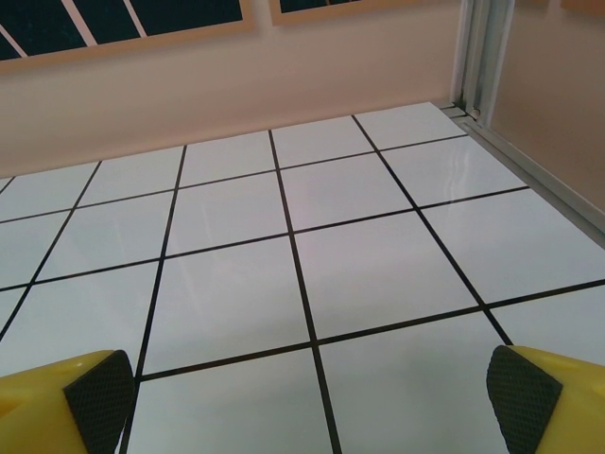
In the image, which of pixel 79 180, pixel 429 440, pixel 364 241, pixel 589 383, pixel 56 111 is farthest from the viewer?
pixel 56 111

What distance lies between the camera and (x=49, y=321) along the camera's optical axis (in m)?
0.247

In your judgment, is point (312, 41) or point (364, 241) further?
point (312, 41)

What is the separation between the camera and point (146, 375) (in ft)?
0.678

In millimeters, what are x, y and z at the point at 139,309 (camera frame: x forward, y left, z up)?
(245, 107, -52)

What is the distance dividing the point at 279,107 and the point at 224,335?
0.323m

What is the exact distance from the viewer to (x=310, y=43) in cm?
43.0

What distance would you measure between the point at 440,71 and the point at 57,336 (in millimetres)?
489

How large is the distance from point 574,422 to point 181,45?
1.500 ft

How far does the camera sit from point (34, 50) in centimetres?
39.1

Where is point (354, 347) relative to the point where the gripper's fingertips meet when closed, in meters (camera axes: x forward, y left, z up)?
(0.113, -0.027, -0.030)

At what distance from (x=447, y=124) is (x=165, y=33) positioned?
0.320 m

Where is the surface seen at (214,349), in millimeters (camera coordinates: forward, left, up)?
(215, 51, -68)

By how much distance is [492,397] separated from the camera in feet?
0.300

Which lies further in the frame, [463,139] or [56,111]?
[56,111]

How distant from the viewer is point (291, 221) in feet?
0.984

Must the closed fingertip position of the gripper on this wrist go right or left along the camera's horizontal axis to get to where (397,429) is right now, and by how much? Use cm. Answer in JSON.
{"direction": "right", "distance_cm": 4.2}

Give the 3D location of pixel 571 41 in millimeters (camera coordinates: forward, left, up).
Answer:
(333, -242, 171)

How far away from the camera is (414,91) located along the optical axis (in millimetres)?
478

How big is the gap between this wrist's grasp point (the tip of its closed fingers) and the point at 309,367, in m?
0.113

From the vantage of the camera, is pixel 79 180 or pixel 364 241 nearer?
pixel 364 241

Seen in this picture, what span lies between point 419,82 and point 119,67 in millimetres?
358

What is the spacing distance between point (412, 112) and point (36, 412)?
0.444m

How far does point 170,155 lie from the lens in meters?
0.420

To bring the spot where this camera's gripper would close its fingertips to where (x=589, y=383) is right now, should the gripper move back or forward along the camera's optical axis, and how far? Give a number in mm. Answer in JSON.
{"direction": "back", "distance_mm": 24}

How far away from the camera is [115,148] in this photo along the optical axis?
0.458 m

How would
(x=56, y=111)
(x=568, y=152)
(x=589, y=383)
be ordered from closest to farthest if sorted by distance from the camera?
(x=589, y=383) → (x=568, y=152) → (x=56, y=111)
